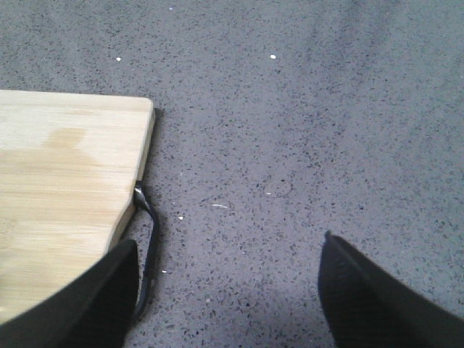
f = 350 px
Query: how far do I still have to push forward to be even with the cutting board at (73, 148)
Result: The cutting board is 152 mm ahead.
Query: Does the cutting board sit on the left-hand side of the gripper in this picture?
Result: yep
